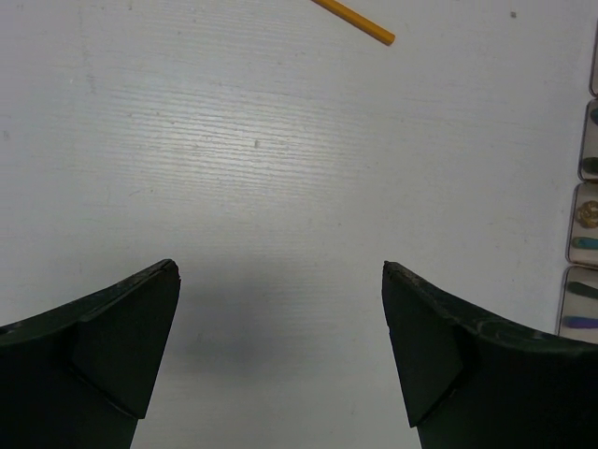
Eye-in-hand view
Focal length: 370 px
Measured against the claw, the orange chopstick lies right.
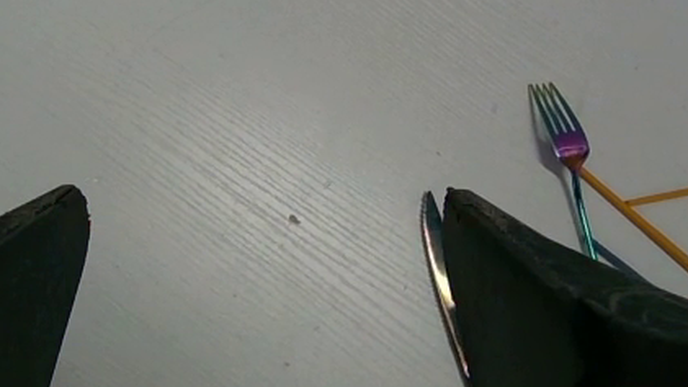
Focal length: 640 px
Measured against the claw, the fork lies right.
